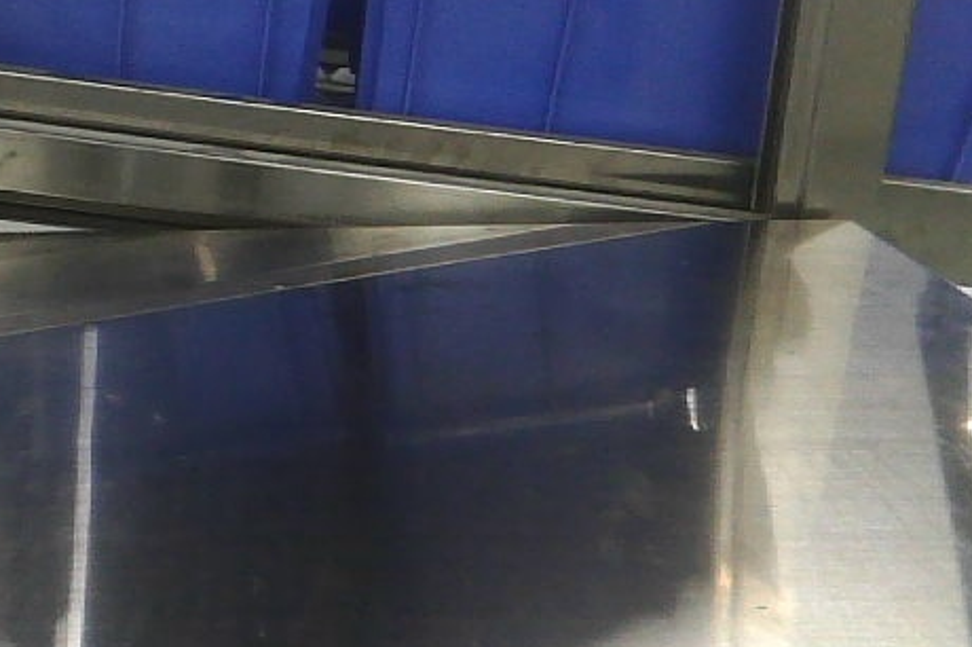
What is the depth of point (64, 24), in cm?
72.3
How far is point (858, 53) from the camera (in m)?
0.627
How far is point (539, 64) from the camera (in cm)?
71.6
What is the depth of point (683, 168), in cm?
70.8
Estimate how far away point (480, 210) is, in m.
0.675
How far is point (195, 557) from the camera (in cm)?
33.2
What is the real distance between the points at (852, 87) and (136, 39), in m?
0.469
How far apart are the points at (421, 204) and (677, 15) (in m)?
0.219
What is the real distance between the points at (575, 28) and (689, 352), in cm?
25.3
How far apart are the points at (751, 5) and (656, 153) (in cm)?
11.2
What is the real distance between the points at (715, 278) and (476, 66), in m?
0.235
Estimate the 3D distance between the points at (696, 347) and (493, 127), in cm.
22.9
